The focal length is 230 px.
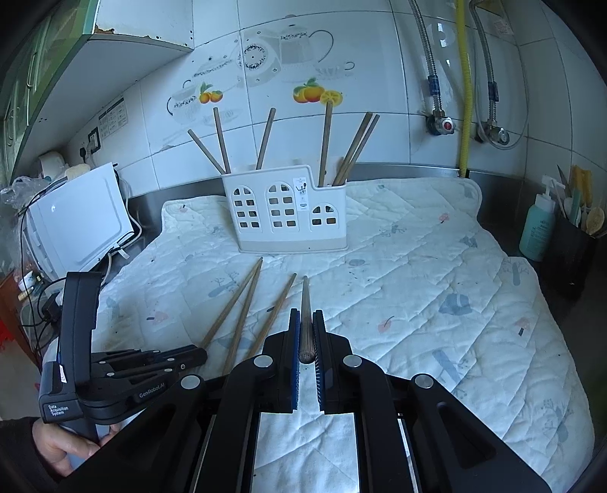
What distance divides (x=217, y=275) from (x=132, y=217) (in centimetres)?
52.7

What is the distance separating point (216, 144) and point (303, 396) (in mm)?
534

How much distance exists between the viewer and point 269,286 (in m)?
0.316

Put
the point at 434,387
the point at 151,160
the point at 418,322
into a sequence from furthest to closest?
the point at 151,160 → the point at 418,322 → the point at 434,387

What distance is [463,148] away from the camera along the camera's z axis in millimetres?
363

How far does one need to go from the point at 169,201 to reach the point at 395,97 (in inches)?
23.52

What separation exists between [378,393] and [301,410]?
0.137m

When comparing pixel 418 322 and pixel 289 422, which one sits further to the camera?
pixel 418 322

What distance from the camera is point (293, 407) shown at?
6.9 cm

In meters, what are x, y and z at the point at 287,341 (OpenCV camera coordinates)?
(-0.006, 0.035, 0.094)

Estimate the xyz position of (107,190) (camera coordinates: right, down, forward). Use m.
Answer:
(-0.542, -0.187, 0.461)

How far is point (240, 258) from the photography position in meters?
0.388

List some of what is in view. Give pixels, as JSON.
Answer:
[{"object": "dark tool caddy", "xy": [573, 250]}, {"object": "white appliance", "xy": [76, 220]}, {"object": "teal bottle", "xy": [537, 228]}, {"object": "tiled wall", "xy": [379, 57]}]

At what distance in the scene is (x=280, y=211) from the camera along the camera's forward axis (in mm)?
351

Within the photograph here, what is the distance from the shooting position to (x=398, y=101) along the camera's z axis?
360mm

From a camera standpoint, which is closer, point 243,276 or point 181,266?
point 243,276

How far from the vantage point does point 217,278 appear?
0.345 meters

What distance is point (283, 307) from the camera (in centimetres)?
27.7
